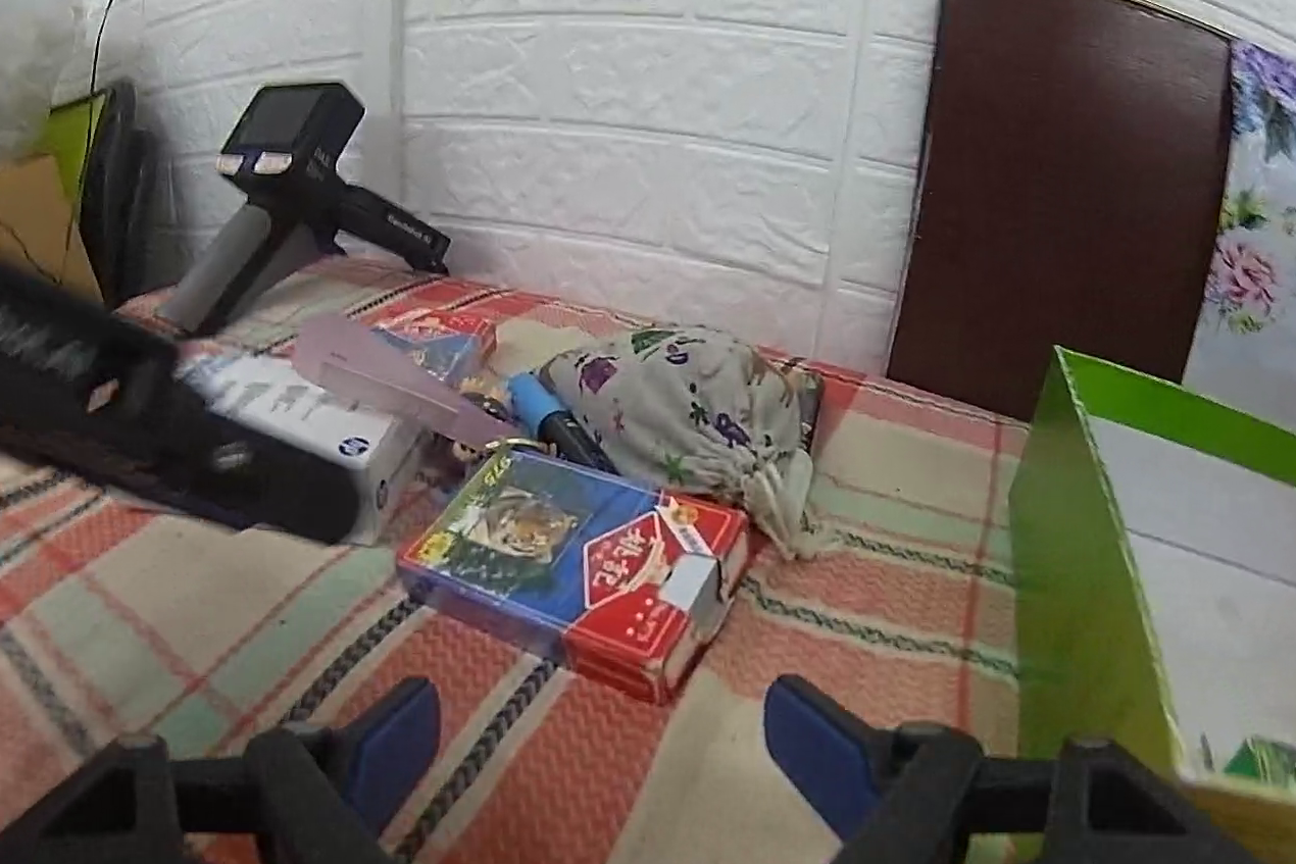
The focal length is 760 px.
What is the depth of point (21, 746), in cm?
15.2
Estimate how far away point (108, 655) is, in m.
0.185
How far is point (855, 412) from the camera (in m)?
0.356
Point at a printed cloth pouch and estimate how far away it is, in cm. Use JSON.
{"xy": [685, 408], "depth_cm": 24.2}
